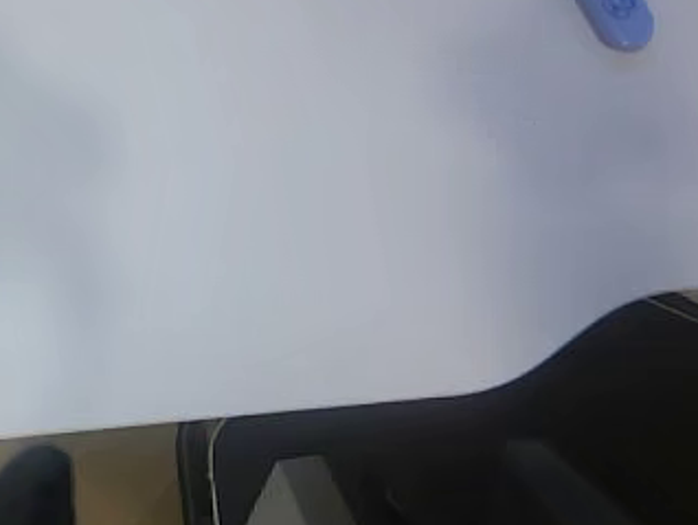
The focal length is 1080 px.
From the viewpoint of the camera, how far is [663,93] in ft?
1.052

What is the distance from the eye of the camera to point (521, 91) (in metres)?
0.313

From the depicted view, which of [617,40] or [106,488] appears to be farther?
[106,488]

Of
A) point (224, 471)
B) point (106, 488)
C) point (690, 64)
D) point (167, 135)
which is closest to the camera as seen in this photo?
point (167, 135)

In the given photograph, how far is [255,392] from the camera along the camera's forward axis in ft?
0.999

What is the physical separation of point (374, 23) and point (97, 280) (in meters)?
0.105

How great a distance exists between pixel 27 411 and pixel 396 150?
0.126 metres

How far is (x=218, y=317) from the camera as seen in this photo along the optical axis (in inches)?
11.84

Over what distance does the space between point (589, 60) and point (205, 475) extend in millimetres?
669

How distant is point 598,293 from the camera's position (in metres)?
0.322

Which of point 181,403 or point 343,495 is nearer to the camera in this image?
point 181,403

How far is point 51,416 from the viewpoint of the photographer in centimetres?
29.4

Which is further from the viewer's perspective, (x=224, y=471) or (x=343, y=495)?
(x=224, y=471)

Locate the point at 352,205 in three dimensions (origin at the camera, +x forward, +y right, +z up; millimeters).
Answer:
(306, 1, 16)

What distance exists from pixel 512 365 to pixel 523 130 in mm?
68

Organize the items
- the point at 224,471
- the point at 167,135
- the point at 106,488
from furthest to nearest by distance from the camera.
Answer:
the point at 106,488 > the point at 224,471 > the point at 167,135

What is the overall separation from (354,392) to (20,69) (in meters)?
0.129

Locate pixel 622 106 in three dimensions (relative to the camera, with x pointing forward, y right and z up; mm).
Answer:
(319, 78, 45)

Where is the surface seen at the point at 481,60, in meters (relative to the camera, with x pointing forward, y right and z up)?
(0.310, 0.038, 0.057)

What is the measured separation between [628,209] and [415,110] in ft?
0.227

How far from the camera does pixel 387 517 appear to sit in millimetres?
686

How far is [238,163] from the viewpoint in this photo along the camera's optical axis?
299 mm

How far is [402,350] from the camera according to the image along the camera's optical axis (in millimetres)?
312
